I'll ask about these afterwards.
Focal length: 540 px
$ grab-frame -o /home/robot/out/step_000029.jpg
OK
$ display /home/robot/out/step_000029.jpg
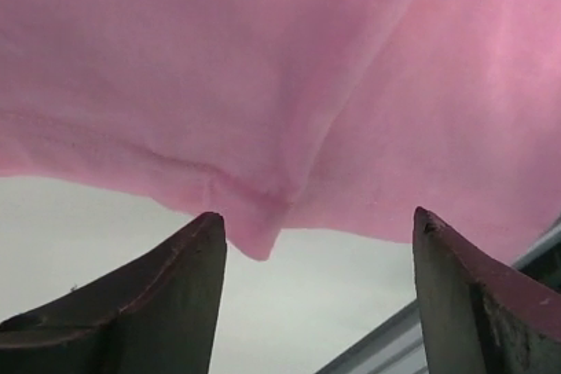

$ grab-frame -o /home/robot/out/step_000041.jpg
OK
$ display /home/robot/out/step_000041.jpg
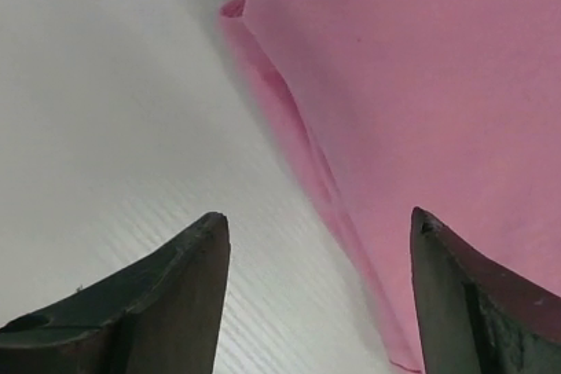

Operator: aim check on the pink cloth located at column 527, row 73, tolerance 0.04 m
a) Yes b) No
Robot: b)
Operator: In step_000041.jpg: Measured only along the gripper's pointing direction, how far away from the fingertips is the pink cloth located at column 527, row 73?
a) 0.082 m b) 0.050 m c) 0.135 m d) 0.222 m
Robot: a)
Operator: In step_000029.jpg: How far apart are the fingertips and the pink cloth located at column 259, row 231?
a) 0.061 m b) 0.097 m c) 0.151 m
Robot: a)
